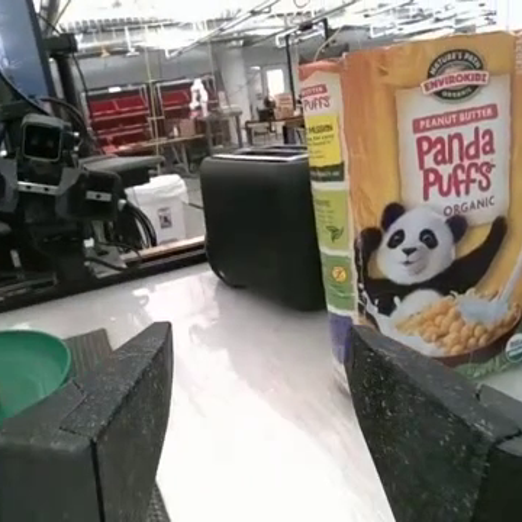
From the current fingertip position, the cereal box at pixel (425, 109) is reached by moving 126 millimeters to the right, 44 millimeters up and 230 millimeters forward.
